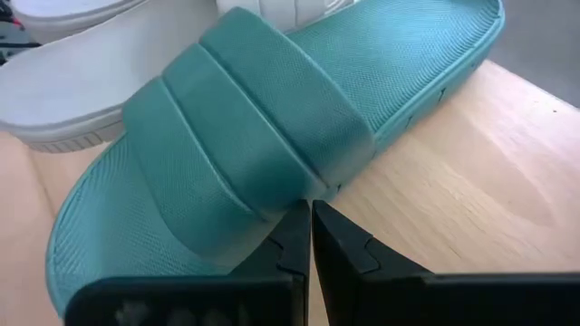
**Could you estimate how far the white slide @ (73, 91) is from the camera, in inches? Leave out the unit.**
6.6

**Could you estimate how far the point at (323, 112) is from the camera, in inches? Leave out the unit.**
4.0

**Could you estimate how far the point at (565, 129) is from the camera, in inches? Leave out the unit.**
6.1

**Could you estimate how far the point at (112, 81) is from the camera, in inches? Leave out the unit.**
6.8

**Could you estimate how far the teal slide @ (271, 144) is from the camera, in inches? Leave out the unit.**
4.0

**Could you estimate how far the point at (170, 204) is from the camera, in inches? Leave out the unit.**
4.3

